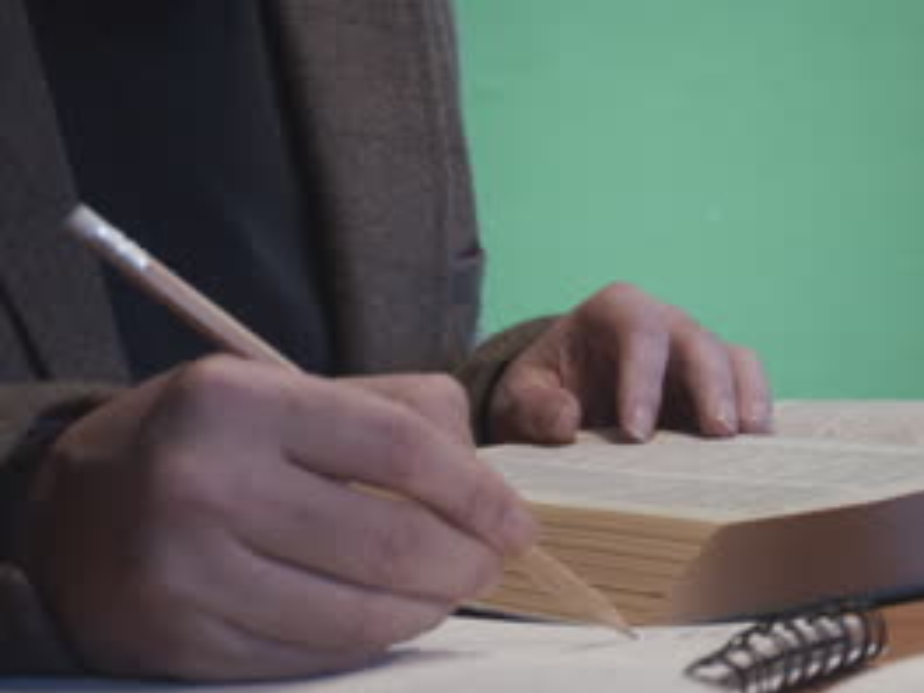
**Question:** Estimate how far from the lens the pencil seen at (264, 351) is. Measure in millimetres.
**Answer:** Depth: 759 mm.

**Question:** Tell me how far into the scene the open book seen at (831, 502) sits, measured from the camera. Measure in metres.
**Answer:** That's 0.809 m.

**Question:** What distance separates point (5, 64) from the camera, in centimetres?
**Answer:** About 105.2 cm.

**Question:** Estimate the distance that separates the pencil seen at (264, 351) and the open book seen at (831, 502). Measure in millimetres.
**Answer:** Somewhere around 165 mm.

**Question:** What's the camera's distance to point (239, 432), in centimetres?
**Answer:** I'd say 70.9 cm.

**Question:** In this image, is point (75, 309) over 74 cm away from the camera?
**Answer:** yes

